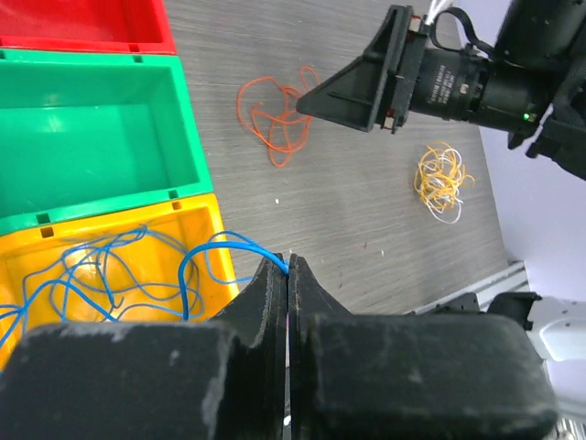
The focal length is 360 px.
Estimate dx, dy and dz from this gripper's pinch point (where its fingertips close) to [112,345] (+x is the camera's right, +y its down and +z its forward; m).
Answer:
(-0.013, -0.007, -0.116)

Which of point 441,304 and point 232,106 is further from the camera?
point 441,304

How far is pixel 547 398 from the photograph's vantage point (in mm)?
30

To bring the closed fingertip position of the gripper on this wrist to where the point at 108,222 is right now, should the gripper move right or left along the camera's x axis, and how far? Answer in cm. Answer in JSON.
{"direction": "left", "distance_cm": 12.9}

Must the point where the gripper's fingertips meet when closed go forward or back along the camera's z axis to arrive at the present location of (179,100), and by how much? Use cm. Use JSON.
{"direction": "forward", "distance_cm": 14.8}

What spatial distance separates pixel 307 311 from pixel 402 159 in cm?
53.0

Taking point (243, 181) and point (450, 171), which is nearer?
point (243, 181)

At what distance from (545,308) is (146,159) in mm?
489

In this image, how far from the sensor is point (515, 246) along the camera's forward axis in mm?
762

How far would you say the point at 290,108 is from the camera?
463 millimetres

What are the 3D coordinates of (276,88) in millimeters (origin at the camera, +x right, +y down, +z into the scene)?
(-23, -169, 455)

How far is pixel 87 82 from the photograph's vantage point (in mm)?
285

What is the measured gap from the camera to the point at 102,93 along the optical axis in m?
0.31

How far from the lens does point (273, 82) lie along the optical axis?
0.45 m

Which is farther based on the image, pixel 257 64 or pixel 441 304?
pixel 441 304

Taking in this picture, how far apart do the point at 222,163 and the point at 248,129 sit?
56 millimetres

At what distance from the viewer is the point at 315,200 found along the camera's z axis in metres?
0.47

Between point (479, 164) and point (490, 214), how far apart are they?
0.10 m

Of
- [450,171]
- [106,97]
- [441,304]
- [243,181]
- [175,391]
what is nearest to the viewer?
[175,391]

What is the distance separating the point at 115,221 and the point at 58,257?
84 millimetres

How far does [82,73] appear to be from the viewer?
271 mm

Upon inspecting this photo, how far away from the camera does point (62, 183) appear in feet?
1.01

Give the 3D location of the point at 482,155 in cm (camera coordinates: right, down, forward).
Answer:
(37.8, -13.4, 71.8)

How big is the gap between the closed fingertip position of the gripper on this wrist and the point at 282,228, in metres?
0.28

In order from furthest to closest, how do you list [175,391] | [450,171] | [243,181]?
[450,171]
[243,181]
[175,391]

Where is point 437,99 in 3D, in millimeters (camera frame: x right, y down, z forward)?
(124, -106, 310)

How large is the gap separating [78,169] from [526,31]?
37.8 centimetres
